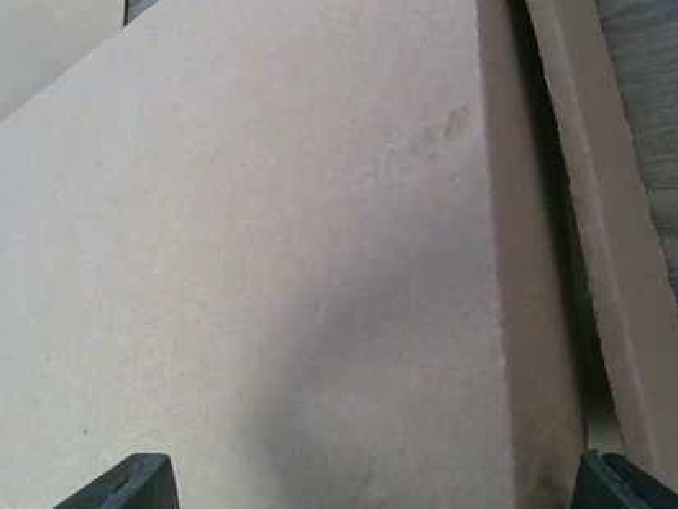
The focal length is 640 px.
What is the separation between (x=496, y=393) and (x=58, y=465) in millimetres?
120

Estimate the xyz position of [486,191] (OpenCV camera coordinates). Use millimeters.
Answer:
(23, -10, 98)

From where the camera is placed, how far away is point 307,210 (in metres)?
0.12

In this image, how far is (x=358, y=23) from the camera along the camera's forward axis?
0.13 m

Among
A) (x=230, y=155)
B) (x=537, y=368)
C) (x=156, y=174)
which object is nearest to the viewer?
(x=537, y=368)

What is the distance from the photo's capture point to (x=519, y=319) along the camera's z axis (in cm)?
9.5

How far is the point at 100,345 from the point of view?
0.527ft

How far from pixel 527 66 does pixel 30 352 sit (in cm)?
15.7

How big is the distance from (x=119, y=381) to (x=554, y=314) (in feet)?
0.33

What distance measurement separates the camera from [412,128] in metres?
0.11

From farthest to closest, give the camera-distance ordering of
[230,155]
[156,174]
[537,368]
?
[156,174], [230,155], [537,368]

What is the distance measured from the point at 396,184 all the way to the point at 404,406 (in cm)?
3.7

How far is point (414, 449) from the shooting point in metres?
0.09

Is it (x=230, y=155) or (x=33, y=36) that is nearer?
(x=230, y=155)

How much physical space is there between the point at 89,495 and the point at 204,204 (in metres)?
0.08

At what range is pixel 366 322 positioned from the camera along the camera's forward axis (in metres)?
0.10

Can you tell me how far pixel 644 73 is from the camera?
171 mm

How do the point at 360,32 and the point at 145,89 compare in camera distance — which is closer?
the point at 360,32

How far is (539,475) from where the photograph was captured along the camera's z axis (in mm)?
88

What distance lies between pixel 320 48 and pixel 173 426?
83mm

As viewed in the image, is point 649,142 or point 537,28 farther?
point 649,142

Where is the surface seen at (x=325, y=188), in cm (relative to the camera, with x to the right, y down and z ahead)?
(-0.2, -1.2, 12.0)

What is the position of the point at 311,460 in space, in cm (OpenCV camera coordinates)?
(-0.4, 3.3, 10.4)
